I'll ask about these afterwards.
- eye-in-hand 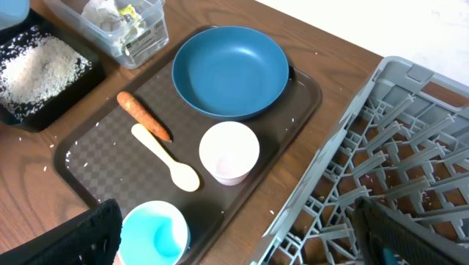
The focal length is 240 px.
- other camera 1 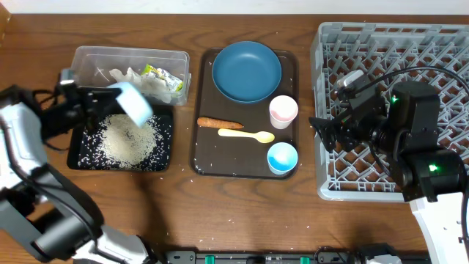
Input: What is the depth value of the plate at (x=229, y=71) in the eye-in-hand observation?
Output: 461mm
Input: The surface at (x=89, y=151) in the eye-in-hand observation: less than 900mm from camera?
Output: yes
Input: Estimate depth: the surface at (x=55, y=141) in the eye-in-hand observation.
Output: 405mm
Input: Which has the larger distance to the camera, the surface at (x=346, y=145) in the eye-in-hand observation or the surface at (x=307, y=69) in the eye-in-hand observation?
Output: the surface at (x=307, y=69) in the eye-in-hand observation
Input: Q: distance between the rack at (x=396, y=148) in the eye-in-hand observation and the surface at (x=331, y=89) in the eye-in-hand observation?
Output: 149mm
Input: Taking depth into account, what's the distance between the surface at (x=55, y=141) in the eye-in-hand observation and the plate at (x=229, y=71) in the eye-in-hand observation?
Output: 329mm
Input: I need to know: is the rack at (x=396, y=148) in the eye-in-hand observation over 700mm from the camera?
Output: no
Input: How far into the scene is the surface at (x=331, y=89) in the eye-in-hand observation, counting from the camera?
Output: 447mm
